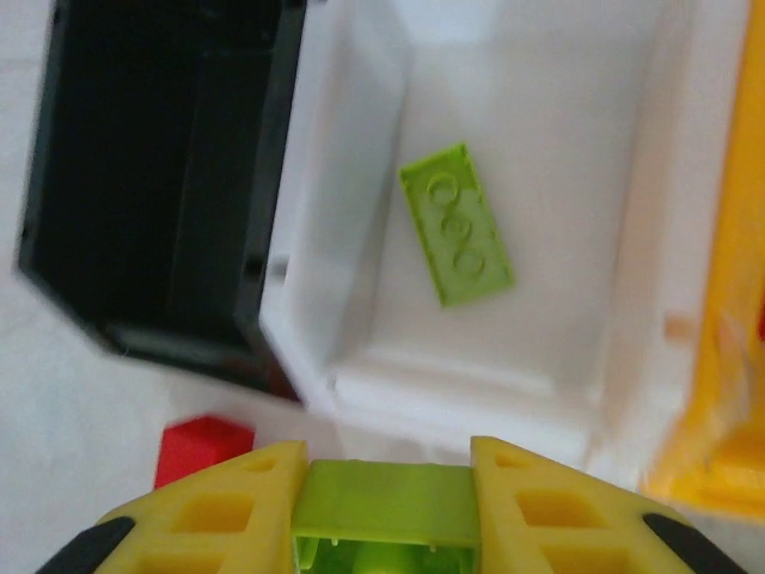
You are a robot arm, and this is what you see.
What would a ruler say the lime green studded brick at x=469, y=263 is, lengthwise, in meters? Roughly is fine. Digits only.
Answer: 0.06
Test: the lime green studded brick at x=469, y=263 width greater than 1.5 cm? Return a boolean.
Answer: true
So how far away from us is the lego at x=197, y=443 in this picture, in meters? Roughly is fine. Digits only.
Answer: 0.22
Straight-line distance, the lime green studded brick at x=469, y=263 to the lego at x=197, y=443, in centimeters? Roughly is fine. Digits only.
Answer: 15
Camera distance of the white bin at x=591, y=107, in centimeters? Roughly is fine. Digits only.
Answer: 19
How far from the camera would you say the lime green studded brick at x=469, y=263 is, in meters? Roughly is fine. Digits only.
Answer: 0.20
